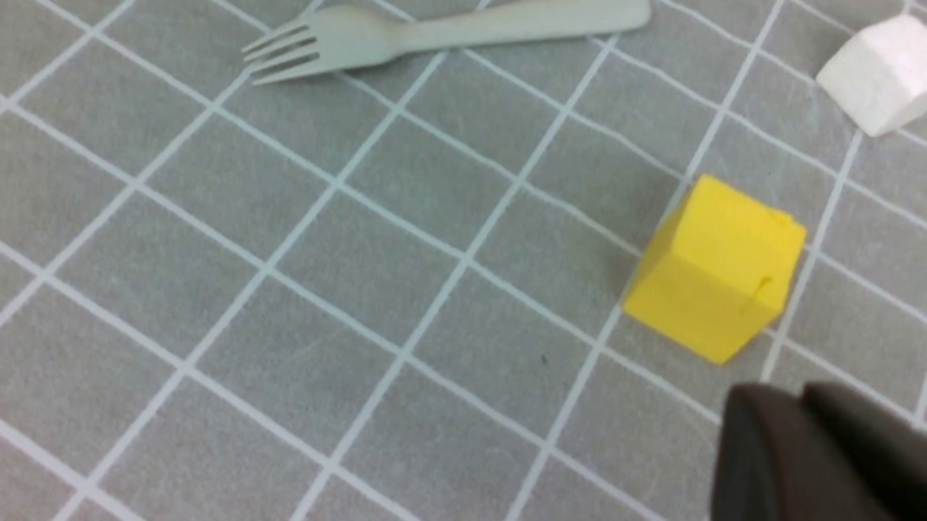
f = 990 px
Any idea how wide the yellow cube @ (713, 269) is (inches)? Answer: The yellow cube @ (713, 269): about 1.7 inches.
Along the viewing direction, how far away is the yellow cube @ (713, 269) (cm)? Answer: 28.4 centimeters from the camera.
